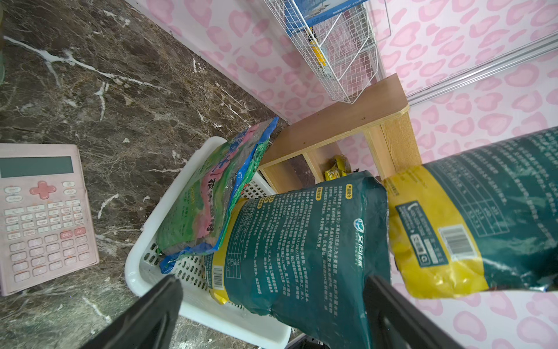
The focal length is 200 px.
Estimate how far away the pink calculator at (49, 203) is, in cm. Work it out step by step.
Actual size ≈ 16.1 cm
Edges: (49, 144), (49, 279)
Apparent size = 279 - 144 = 135 px
Depth = focal length * actual size / apparent size = 200 * 16.1 / 135 = 23.9 cm
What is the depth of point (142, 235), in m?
0.241
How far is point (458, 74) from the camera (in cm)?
70.7
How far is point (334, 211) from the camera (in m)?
0.238
